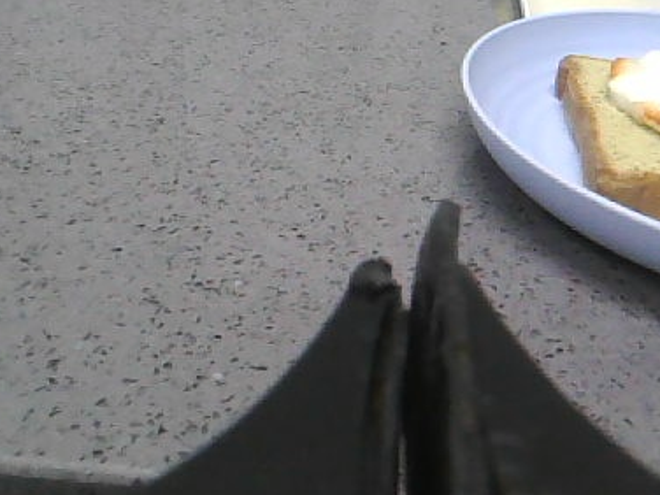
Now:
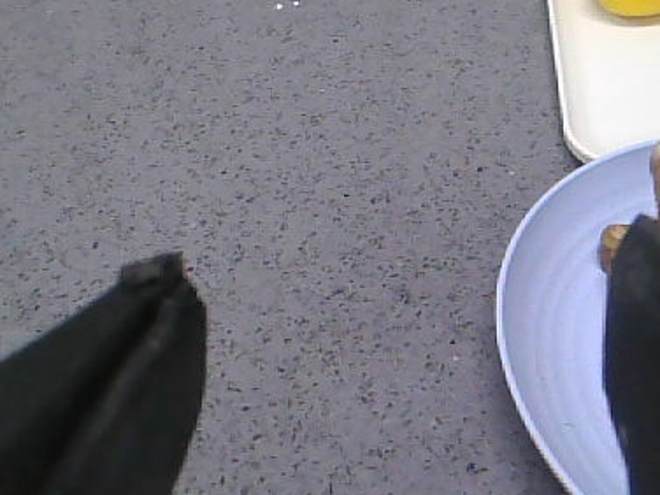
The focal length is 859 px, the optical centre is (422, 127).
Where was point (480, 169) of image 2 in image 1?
[443, 44]
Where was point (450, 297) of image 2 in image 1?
[411, 106]
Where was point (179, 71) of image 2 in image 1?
out of view
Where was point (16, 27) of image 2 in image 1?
out of view
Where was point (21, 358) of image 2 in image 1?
on the gripper
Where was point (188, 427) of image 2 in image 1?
on the gripper
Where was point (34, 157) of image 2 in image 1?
out of view
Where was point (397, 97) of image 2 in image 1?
out of view
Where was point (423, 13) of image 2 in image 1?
out of view
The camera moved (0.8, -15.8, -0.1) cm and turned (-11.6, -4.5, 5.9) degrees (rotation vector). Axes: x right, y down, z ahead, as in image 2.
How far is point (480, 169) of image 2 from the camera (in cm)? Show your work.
Same point in image 1: (443, 44)
Lens distortion: small
With the camera's turn undone = (443, 44) rotated by (11.6, 4.5, -5.9) degrees = (495, -144)
Parallax in y = -144 - 169 = -313 px
Pixels from centre = -144 - 127 = -271 px
Depth = (focal length · move down - pixels from centre · move ahead) / parallax = (859 · (-15.8) - (-271) · (-0.1)) / (-313) = (-13572.2 - 27.1) / (-313) = -13599.3 / (-313) = 43.4 cm
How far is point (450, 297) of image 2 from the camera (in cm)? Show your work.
Same point in image 1: (411, 106)
Lens distortion: small
With the camera's turn undone = (411, 106) rotated by (11.6, 4.5, -5.9) degrees = (468, -74)
Parallax in y = -74 - 297 = -371 px
Pixels from centre = -74 - 127 = -201 px
Depth = (focal length · move down - pixels from centre · move ahead) / parallax = (859 · (-15.8) - (-201) · (-0.1)) / (-371) = (-13572.2 - 20.1) / (-371) = -13592.3 / (-371) = 36.6 cm
